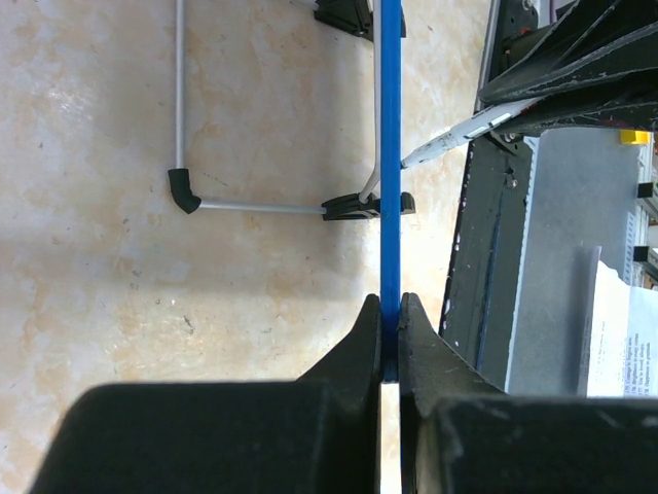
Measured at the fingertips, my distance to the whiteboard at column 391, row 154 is 5.0 cm.
